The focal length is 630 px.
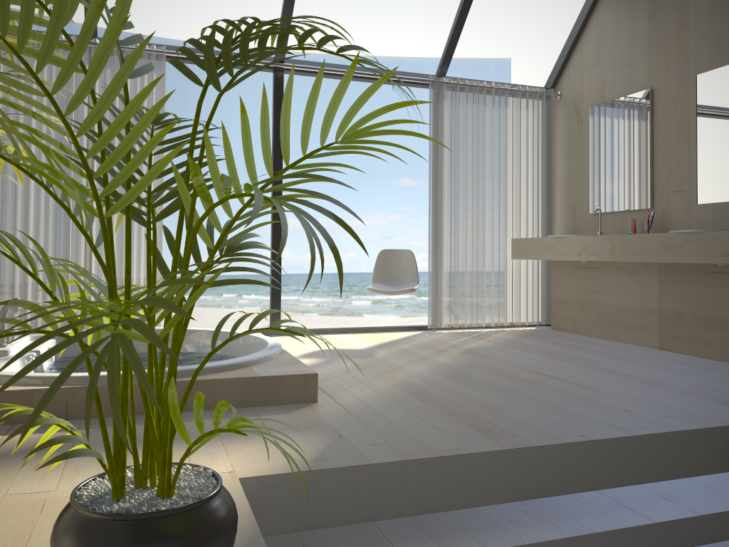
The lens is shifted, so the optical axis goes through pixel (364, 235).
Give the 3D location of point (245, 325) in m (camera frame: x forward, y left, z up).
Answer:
(14.91, 2.80, -2.13)

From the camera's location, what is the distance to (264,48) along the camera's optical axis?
116cm

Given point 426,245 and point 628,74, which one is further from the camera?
point 426,245

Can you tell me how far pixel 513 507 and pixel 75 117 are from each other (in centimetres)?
377

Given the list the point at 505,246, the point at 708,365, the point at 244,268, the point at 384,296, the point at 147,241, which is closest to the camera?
the point at 147,241

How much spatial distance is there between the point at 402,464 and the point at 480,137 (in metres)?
3.85

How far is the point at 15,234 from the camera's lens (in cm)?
414

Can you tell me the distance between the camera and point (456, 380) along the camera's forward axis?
3177mm

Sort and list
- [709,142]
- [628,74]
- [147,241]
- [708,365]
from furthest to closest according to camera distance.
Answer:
[628,74] → [709,142] → [708,365] → [147,241]

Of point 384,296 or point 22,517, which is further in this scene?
point 384,296

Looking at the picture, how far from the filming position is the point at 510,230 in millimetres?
5401

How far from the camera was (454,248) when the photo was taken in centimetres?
525

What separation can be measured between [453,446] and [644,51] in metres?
3.72

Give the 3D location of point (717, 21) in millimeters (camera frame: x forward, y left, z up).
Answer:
(4052, -2268, 1380)

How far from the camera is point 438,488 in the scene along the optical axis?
197 cm

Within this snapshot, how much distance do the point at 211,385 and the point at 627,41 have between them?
159 inches

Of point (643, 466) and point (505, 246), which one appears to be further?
point (505, 246)

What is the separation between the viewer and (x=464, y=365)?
11.9 feet

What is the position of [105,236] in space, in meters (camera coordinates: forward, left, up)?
(0.98, 0.40, 0.00)

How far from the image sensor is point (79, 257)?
4.27 metres

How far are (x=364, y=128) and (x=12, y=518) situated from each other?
4.18ft

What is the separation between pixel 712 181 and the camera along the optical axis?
406cm

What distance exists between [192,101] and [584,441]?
13.9 m
